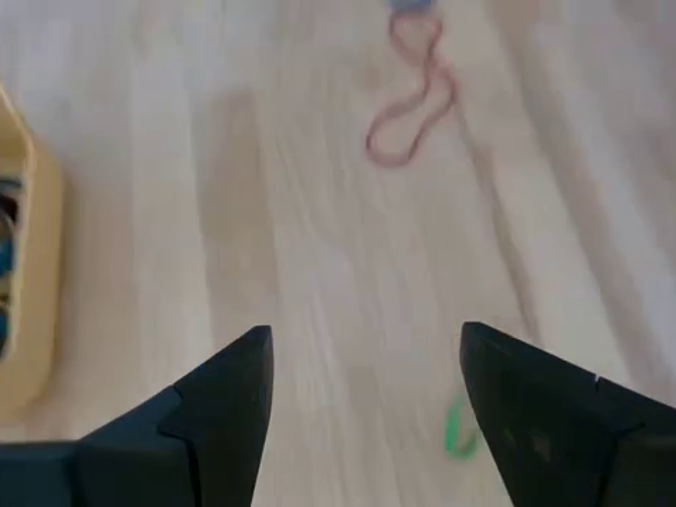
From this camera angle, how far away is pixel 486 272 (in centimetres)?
28.1

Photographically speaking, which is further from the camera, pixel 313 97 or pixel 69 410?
pixel 313 97

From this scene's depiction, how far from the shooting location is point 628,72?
0.322m

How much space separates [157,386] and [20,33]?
1.051 ft

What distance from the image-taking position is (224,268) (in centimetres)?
29.1

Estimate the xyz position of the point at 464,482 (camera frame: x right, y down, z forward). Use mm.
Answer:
(67, 122, 244)

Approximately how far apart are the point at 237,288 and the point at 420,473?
151mm

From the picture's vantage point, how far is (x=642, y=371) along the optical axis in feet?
0.845

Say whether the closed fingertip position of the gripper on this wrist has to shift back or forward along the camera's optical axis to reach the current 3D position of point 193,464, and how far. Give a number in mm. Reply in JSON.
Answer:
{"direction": "back", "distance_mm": 52}

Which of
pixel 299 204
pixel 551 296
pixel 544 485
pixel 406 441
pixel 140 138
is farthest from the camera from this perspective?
pixel 140 138

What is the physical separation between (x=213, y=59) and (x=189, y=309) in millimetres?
193

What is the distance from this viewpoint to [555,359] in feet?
0.275

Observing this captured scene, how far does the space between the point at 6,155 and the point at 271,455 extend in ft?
0.912

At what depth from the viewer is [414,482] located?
0.804ft

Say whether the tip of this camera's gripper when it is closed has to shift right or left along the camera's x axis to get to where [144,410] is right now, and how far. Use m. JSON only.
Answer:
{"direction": "left", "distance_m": 0.034}

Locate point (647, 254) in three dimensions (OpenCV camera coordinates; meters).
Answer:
(0.186, 0.000, 0.279)

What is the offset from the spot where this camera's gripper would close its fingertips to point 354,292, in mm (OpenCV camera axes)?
(3, 4, 172)

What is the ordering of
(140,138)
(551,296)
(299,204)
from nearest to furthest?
(551,296)
(299,204)
(140,138)

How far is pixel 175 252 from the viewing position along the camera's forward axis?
29.6cm

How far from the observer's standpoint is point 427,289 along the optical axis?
0.917 feet

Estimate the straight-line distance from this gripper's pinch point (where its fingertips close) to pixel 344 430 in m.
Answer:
0.166

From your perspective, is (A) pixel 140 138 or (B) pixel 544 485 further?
(A) pixel 140 138

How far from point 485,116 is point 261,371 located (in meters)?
0.281

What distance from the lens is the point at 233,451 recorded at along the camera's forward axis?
73mm

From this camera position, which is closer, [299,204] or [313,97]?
[299,204]

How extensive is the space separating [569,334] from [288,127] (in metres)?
0.224

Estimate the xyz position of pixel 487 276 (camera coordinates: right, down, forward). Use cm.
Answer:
(9.1, 1.4, 28.0)
